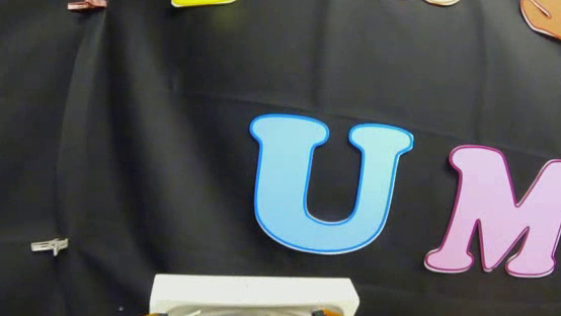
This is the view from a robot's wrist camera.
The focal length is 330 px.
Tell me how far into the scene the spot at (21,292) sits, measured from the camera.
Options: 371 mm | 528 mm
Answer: 528 mm
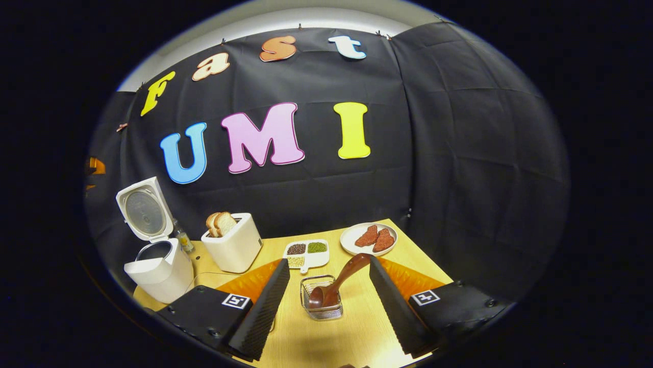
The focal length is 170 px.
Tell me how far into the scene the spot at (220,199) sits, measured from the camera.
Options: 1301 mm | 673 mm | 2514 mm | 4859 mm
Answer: 673 mm
